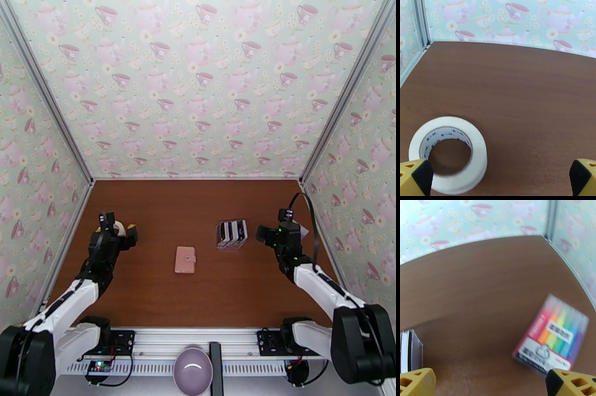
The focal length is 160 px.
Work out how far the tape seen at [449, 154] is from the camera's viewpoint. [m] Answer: roughly 0.23 m
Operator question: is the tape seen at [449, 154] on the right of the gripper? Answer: no
